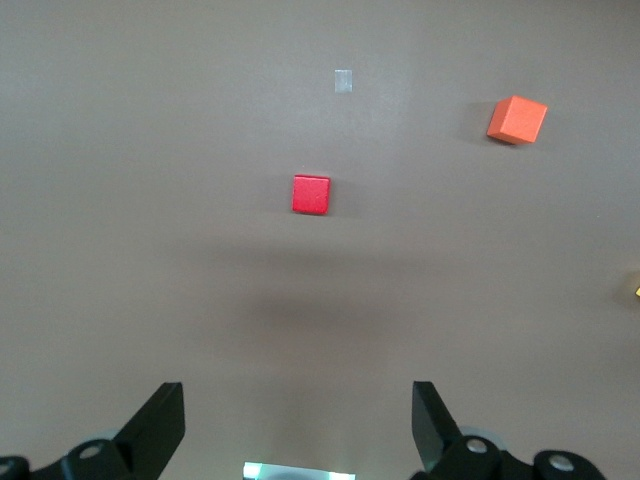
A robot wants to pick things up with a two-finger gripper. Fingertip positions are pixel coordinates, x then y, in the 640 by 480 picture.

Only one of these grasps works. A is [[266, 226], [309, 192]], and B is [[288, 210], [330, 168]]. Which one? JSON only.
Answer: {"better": "B", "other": "finger_hits_object"}

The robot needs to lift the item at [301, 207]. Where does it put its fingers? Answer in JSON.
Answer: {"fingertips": [[287, 191], [336, 195]]}

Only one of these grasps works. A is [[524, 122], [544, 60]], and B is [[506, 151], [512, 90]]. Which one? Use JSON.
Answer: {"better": "B", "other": "finger_hits_object"}

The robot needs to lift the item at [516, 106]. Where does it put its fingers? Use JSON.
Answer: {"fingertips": [[503, 151], [518, 90]]}

